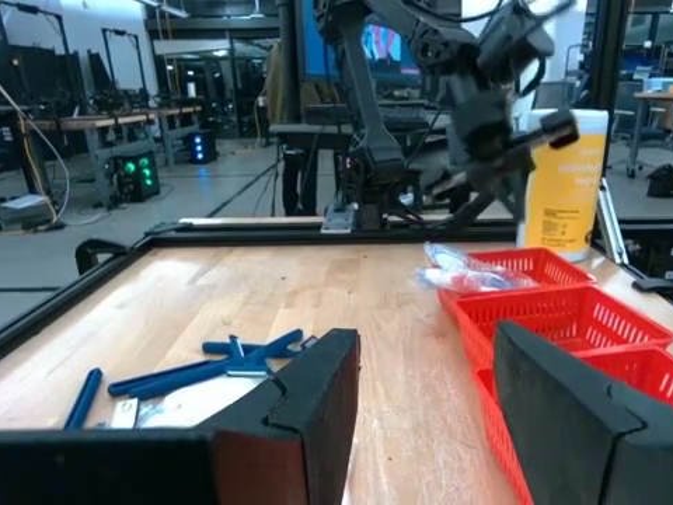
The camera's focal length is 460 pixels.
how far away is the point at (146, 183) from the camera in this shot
about 161.0 in
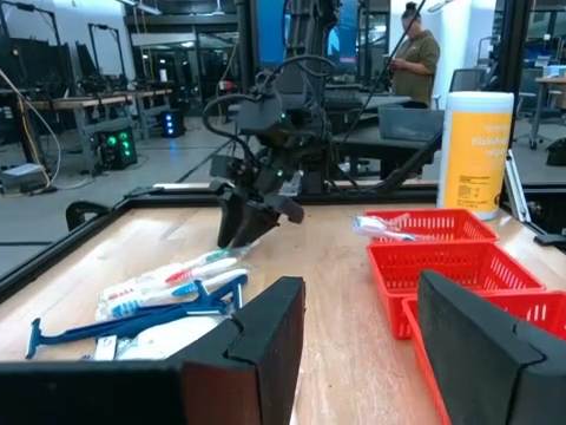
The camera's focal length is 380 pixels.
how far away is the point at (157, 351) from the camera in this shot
about 12.9 in
